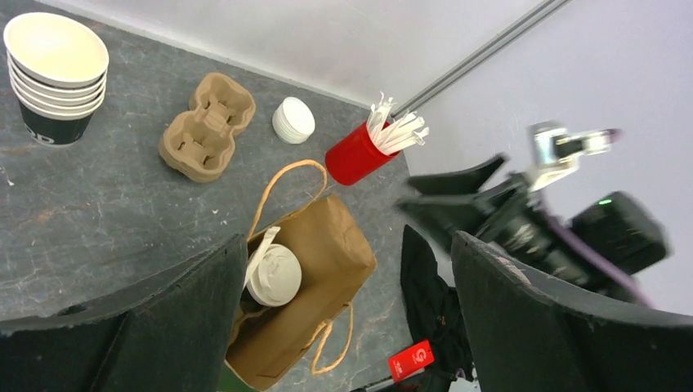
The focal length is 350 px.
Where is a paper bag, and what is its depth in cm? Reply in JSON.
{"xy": [321, 234], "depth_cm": 48.8}
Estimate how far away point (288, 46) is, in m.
0.806
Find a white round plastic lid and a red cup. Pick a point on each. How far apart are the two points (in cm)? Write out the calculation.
White round plastic lid: pixel (299, 118), depth ~ 77.4 cm
Red cup: pixel (355, 158), depth ~ 80.4 cm
Gap in the image plane ~ 14.9 cm
Depth gap = 80.4 - 77.4 = 3.0 cm
Total distance = sqrt(gap in the image plane**2 + depth gap**2) = sqrt(14.9**2 + 3.0**2) = 15.2 cm
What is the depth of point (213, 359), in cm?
11.2
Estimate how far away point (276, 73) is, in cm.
85.9
